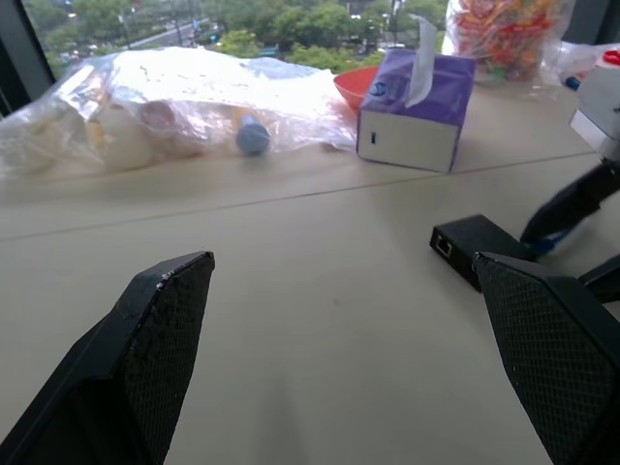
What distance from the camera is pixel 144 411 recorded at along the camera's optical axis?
0.063 meters

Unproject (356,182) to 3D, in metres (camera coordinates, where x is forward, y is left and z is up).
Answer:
(0.365, -0.045, 0.050)

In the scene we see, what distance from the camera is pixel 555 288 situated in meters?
0.070

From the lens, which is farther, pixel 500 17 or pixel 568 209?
pixel 500 17

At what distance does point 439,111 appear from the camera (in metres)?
0.345

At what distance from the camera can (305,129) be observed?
15.74 inches

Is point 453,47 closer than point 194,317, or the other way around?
point 194,317

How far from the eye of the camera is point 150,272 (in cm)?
7.8

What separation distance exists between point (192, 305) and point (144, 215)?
0.900 ft

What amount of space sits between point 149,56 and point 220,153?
14.0 centimetres

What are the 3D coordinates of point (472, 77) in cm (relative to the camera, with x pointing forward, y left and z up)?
(38.4, -16.5, 15.9)

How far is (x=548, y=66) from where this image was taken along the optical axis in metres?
0.539

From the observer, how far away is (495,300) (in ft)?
0.304

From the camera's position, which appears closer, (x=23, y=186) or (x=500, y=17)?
(x=23, y=186)

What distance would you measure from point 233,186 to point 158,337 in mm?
310

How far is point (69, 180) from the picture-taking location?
0.381m

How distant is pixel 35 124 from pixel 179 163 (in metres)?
0.128

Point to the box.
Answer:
(474,247)
